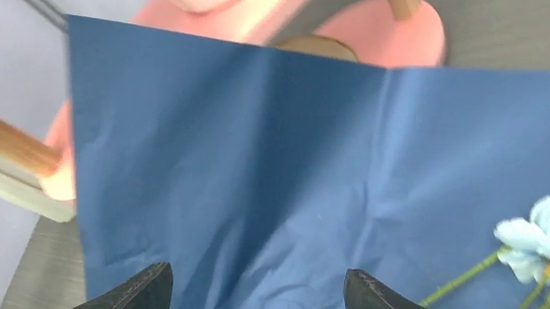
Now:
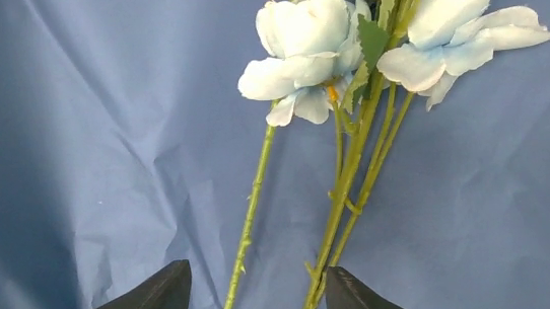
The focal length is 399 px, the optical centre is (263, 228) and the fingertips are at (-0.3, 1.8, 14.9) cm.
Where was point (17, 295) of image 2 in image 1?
[234, 233]
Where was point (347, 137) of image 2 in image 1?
[544, 302]
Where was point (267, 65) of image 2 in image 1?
[531, 228]
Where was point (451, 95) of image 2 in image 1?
out of view
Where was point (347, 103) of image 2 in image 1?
out of view
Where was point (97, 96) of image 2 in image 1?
[373, 158]
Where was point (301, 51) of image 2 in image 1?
out of view
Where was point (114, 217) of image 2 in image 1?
[317, 230]
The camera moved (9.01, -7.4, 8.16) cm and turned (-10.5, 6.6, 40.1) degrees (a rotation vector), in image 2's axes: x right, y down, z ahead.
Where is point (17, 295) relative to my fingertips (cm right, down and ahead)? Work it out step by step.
Same point in image 1: (234, 233)
Lens distortion: small
Without the rotation = (234, 233) rotated by (10.5, -6.6, -40.1) degrees = (176, 199)
Disparity in x = 176 - 17 = 159 px
Pixels from centre = 176 - 263 = -87 px
Depth = (focal length × move right - pixels from centre × move ahead) / disparity = (399 × 9.01 - (-87) × 8.16) / 159 = (3594.99 - (-709.92)) / 159 = 4304.91 / 159 = 27.1 cm
Right of the camera ≈ -16.9 cm
Down from the camera ≈ 4.6 cm
Offset = (right, down, depth) - fingertips = (-16.9, 4.6, 27.1) - (-0.3, 1.8, 14.9) = (-16.6, 2.8, 12.2) cm
Between the fingers? no
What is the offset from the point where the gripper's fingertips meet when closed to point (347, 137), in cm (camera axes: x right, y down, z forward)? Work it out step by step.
Same point in image 1: (544, 302)
Lens distortion: small
Without the rotation = (544, 302) rotated by (10.5, -6.6, -40.1) degrees = (448, 58)
Disparity in x = 448 - 347 = 101 px
Pixels from centre = 448 - 263 = 185 px
Depth = (focal length × move right - pixels from centre × move ahead) / disparity = (399 × 9.01 - 185 × 8.16) / 101 = (3594.99 - 1509.6) / 101 = 2085.39 / 101 = 20.6 cm
Right of the camera = (x - centre x) × depth / focal length = (347 - 263) × 20.6 / 399 = 4.3 cm
Down from the camera = (y - centre y) × depth / focal length = (137 - 228) × 20.6 / 399 = -4.7 cm
Offset = (right, down, depth) - fingertips = (4.3, -4.7, 20.6) - (-0.3, 1.8, 14.9) = (4.6, -6.5, 5.7) cm
Between the fingers? no
